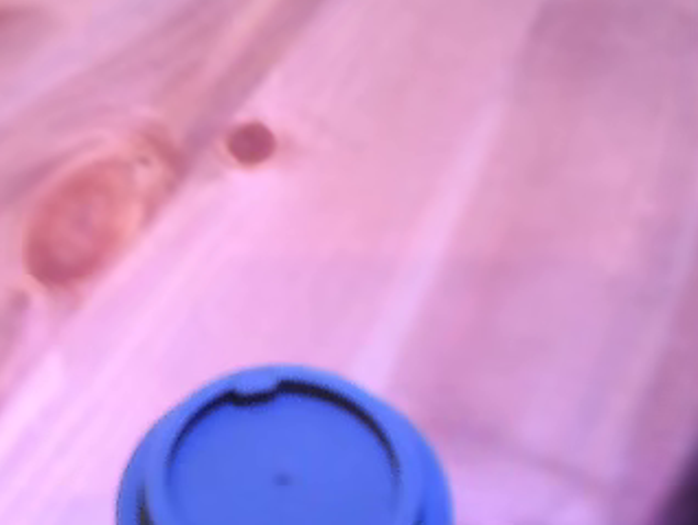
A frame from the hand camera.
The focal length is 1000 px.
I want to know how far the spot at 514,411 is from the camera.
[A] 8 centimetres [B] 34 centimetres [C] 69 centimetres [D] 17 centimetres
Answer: D
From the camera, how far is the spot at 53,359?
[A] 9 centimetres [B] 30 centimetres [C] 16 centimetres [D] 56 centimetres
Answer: C
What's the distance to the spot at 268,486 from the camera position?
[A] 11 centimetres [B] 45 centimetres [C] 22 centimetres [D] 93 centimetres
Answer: A
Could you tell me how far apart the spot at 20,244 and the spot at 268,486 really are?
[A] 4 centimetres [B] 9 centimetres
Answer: B
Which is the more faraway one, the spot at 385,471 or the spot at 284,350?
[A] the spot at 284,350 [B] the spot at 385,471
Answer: A
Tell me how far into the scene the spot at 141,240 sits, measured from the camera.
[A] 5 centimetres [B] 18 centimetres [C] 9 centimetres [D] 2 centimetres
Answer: B
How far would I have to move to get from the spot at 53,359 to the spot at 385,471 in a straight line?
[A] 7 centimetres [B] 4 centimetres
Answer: A
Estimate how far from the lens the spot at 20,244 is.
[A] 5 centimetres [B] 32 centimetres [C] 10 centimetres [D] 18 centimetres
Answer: D
